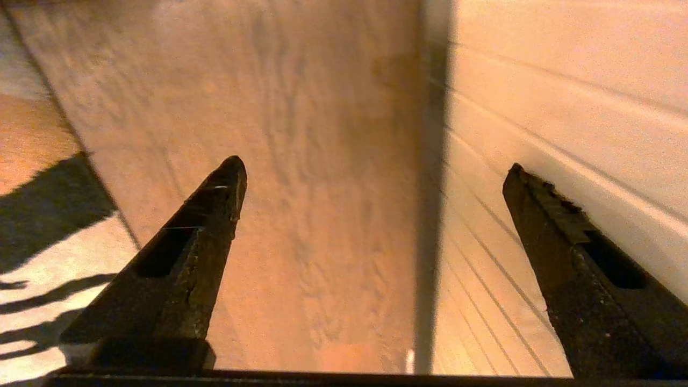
The segment joining the wood floor at column 301, row 161 and point column 373, row 93 has a length of five inches.
The depth of the wood floor at column 301, row 161 is nineteen inches.
Point column 351, row 60 appears at a camera distance of seventeen inches.
